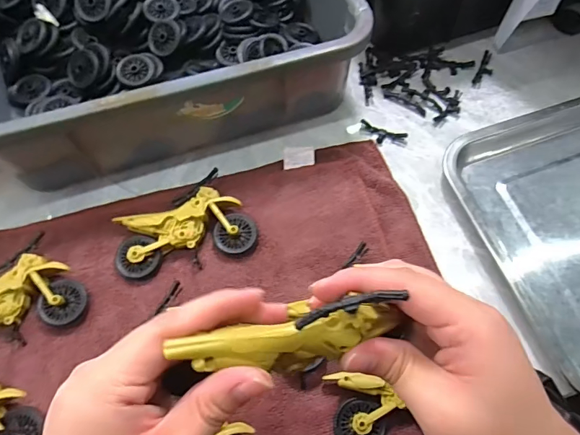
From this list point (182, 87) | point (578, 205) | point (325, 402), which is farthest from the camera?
point (578, 205)

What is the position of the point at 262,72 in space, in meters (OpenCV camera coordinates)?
(-0.021, -0.118, 0.360)

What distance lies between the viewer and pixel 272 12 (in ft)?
1.659

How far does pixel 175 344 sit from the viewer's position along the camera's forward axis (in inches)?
6.76

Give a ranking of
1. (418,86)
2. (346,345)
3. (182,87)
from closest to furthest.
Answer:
(346,345)
(182,87)
(418,86)

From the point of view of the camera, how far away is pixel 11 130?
13.32 inches

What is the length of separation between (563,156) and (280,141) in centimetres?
28.5

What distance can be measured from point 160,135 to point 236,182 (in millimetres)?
80

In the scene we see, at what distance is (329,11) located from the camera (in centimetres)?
49.4

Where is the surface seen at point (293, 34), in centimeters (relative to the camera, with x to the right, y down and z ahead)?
(0.5, -20.2, 48.9)

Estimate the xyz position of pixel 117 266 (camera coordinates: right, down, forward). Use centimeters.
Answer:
(-14.5, 4.2, 37.1)

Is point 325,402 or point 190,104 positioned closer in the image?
point 325,402

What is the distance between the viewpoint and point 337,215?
39.3 centimetres

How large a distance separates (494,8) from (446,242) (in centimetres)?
27.2

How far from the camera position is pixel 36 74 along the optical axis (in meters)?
0.464

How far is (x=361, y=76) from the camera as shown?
471 millimetres

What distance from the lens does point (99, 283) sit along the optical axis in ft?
1.208

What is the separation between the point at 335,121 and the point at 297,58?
0.325 ft

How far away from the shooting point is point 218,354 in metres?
0.177

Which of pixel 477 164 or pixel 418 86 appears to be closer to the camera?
pixel 477 164

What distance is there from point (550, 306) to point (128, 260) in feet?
1.188

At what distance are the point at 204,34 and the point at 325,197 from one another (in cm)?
22.3
